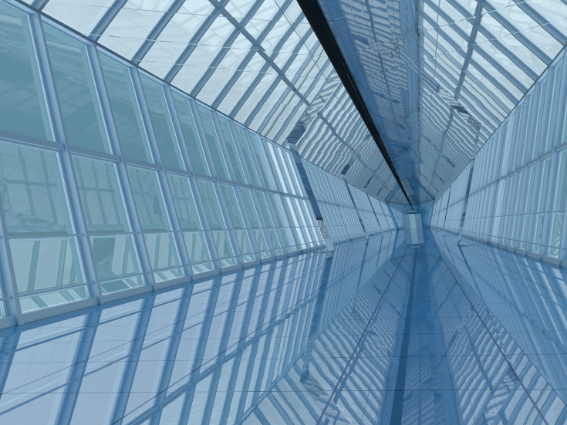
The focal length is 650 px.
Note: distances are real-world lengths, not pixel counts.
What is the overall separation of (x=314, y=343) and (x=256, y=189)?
1686 centimetres

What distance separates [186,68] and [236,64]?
1.67 m

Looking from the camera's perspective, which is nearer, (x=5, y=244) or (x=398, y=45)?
(x=5, y=244)

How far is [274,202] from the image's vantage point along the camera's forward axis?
39.6 meters

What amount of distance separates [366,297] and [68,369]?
4.58 meters

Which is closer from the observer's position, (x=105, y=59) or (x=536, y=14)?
(x=536, y=14)

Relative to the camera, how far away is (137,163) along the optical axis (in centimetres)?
1283

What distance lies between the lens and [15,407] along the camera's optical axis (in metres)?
4.09

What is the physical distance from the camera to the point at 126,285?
32.7 meters

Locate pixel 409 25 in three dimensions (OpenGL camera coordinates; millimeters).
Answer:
(1960, 2809, -9793)

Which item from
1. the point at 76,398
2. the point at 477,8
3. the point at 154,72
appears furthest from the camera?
the point at 154,72

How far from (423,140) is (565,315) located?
19.6 meters

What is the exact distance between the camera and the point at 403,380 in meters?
4.23

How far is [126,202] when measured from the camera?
39.4 feet

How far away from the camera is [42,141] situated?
31.3 feet

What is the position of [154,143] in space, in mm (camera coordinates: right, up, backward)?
(-2738, 1433, -14071)

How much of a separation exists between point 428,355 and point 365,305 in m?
3.11

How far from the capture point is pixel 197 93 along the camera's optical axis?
17.1 m

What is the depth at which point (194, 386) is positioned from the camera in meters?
4.37

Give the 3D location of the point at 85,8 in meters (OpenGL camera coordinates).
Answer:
(-3.07, 3.03, -9.64)

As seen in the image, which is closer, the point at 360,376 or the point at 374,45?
the point at 360,376

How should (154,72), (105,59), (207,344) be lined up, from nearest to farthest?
(207,344), (154,72), (105,59)

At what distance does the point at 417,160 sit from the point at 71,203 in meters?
25.5
